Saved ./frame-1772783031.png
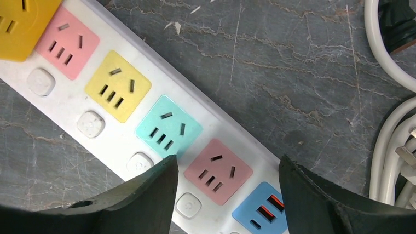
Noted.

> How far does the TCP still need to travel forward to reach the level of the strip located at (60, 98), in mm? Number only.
32
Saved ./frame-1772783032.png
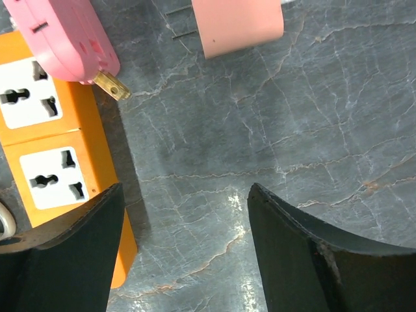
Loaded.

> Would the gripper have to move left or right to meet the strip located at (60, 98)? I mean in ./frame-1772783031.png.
left
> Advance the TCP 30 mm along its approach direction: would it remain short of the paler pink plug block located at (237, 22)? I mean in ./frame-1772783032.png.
Yep
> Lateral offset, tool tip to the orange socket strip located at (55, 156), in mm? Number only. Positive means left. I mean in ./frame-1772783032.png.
74
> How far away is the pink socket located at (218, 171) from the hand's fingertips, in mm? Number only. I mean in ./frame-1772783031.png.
11
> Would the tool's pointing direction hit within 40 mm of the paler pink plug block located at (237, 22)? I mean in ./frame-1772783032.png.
Nope
